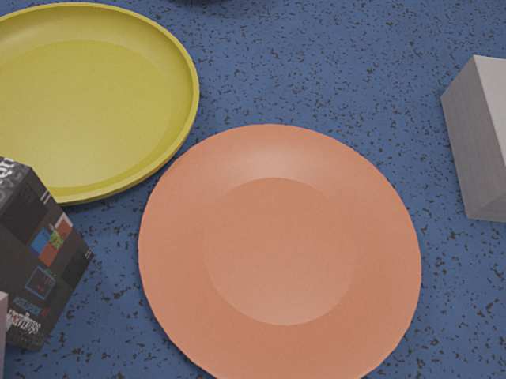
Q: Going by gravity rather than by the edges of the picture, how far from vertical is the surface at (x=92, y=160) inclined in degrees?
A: 90
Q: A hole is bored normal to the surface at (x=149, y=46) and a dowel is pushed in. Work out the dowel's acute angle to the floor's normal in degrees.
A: 32
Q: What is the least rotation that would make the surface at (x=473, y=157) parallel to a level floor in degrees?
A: 90
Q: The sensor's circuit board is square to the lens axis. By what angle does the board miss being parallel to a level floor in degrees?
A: 29
